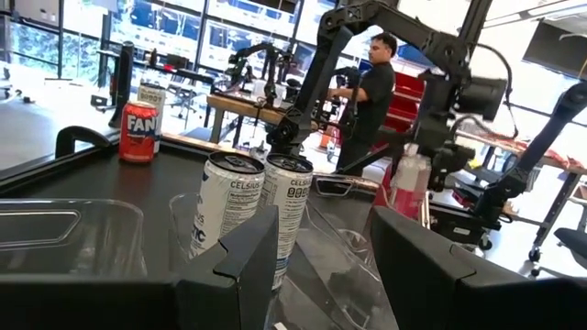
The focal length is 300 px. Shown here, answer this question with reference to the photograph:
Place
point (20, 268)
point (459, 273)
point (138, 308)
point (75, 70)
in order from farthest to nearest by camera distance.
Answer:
1. point (75, 70)
2. point (20, 268)
3. point (459, 273)
4. point (138, 308)

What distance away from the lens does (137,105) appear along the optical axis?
67.7 cm

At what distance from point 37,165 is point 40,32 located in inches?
171.77

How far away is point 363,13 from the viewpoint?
1.994 feet

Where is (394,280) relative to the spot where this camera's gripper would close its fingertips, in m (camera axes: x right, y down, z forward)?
(0.018, 0.013, -0.026)

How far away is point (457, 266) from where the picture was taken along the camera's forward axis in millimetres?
63

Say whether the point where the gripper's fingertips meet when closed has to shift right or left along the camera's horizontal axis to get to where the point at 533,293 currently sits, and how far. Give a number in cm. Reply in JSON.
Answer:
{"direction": "right", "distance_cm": 2.3}

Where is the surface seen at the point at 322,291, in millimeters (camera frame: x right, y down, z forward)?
(34, 160, 386)

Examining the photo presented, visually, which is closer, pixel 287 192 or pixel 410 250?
pixel 410 250

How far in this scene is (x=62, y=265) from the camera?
296 millimetres

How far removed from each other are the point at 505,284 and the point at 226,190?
29.6 centimetres

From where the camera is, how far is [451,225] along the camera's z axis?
0.911 metres

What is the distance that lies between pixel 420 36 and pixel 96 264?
623mm

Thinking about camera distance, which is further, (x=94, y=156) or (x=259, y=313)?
(x=94, y=156)

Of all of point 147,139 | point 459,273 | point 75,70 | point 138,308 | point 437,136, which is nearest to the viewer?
point 138,308

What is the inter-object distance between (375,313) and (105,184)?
0.548 metres

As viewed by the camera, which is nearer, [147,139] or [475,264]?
[475,264]

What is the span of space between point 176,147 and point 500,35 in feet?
14.181

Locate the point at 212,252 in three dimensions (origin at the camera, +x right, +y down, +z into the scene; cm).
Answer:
(-1.9, 1.9, 6.8)

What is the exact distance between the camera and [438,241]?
0.249 feet

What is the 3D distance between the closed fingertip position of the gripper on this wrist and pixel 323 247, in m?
0.404

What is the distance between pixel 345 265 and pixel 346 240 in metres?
0.087

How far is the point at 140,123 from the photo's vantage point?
68.5 cm

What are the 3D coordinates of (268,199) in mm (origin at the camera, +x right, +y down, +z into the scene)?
(-33, 36, 349)

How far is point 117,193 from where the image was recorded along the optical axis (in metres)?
0.573

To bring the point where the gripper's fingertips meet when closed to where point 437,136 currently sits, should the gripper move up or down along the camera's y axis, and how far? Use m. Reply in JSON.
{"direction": "up", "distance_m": 0.079}

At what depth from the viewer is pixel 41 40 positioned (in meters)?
3.598
